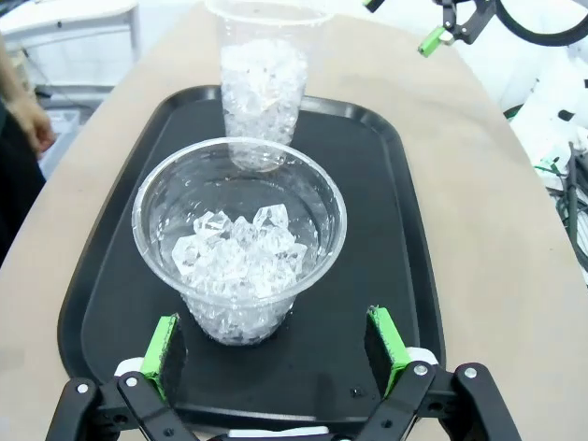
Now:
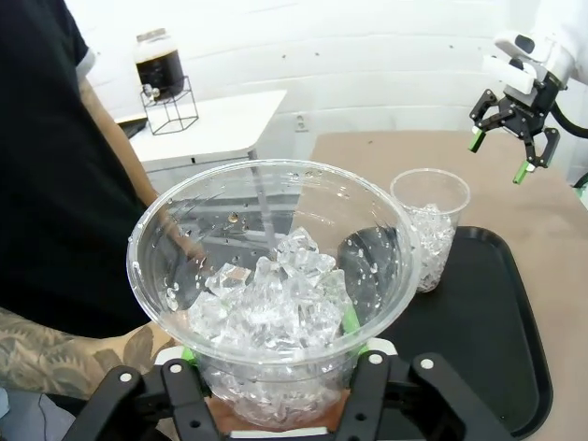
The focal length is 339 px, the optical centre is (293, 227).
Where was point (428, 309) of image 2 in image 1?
hidden
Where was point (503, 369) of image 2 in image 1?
[363, 304]
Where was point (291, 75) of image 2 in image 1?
out of view
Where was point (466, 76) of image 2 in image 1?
out of view
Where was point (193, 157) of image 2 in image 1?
[59, 21]
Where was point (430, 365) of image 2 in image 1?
on the gripper
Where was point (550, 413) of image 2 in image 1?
hidden
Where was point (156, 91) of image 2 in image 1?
out of view
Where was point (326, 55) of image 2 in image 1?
out of view
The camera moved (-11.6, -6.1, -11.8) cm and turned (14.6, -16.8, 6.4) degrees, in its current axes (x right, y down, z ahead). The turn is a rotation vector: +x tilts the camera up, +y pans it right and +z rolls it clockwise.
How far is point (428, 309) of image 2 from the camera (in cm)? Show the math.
In image 1: hidden, so can't triangulate
Depth by eye ≈ 39.3 cm
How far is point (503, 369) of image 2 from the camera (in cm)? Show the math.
In image 1: (363, 304)
Lens distortion: too large to triangulate
Depth by eye ≈ 30.7 cm
